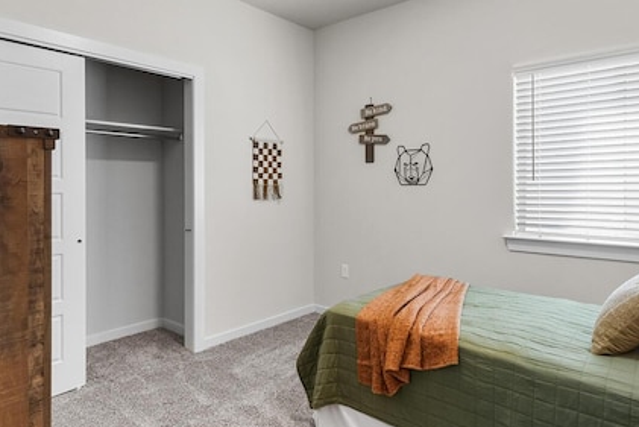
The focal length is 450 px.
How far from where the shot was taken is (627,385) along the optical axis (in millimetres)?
1448

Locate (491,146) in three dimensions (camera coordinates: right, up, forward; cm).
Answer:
(126, 49, 319)

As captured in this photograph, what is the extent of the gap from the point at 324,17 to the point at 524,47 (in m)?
1.84

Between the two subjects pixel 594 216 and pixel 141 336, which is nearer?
pixel 594 216

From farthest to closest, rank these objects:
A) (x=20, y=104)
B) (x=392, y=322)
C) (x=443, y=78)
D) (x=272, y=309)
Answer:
(x=272, y=309), (x=443, y=78), (x=20, y=104), (x=392, y=322)

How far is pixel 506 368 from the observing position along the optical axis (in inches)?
66.2

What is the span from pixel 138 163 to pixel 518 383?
3.43 meters

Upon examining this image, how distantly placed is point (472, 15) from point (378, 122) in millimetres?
1117

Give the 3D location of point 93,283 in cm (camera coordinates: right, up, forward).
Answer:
(-180, -55, 367)

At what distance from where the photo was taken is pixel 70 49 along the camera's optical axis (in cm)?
275

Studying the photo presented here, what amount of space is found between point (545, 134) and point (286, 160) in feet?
7.23

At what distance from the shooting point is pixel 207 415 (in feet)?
8.49

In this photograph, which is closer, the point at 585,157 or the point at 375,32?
the point at 585,157

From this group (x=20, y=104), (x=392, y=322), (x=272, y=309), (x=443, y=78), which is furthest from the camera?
(x=272, y=309)

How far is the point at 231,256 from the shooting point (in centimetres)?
376

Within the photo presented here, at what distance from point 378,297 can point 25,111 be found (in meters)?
2.28

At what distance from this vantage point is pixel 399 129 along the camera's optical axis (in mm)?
3712

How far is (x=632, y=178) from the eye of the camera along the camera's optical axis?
2.63 meters

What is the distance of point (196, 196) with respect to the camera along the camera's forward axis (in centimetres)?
347

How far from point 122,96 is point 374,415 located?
10.6 feet

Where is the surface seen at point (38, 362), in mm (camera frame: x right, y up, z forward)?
(-643, -339, 1072)

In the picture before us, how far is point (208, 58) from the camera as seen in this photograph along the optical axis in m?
3.49

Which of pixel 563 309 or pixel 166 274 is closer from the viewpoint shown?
pixel 563 309
